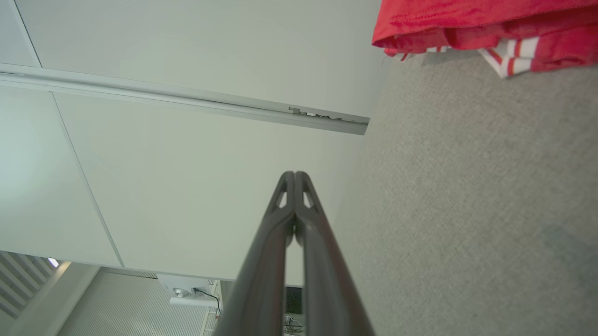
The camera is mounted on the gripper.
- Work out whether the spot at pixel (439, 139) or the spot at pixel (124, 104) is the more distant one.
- It would be the spot at pixel (124, 104).
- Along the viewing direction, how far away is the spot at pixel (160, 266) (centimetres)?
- 109.9cm, roughly.
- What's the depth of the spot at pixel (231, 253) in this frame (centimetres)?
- About 106.6cm from the camera.
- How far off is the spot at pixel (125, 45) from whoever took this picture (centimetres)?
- Around 60.3cm.
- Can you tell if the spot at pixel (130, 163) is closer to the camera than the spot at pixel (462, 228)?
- No.
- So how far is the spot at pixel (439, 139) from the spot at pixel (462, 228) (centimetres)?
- My estimate is 8.2cm.
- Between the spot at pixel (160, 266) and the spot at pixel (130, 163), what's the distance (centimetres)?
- Estimated: 60.4cm.
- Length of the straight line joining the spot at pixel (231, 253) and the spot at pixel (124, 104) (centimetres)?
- It's about 74.7cm.
